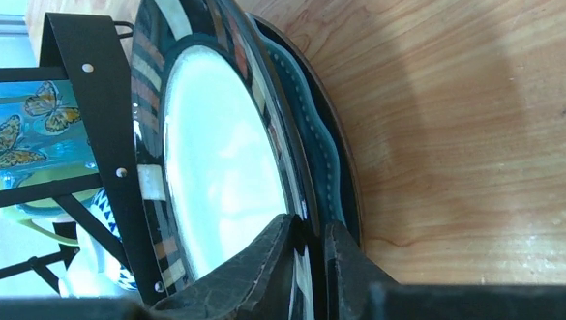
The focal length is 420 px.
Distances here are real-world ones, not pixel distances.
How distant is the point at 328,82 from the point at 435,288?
190mm

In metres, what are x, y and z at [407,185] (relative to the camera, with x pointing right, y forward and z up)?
(0.058, 0.186, -0.012)

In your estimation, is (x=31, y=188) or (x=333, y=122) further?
(x=31, y=188)

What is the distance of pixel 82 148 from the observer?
0.391 meters

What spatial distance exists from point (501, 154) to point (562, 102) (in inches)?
1.09

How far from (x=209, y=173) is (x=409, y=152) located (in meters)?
0.121

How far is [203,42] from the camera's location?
21.0 centimetres

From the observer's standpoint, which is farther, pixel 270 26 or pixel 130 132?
pixel 130 132

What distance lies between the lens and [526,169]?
0.142 metres

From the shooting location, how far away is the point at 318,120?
17.7 cm

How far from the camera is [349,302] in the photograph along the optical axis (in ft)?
0.233

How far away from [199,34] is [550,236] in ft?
0.577

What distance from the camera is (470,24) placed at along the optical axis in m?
0.150

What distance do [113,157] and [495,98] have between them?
11.43 inches

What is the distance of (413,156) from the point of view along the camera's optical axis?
181 millimetres

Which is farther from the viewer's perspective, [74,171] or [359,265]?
[74,171]

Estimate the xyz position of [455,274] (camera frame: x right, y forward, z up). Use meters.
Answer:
(0.076, 0.174, -0.050)

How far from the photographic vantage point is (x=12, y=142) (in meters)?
0.353

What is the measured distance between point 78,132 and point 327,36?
26.5cm

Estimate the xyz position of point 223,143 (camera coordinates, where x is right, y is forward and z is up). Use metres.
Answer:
(-0.032, 0.231, 0.009)

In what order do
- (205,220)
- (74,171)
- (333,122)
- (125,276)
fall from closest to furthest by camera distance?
(333,122), (205,220), (125,276), (74,171)

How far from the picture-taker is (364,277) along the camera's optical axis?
0.086m

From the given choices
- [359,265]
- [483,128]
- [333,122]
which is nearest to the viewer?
[359,265]
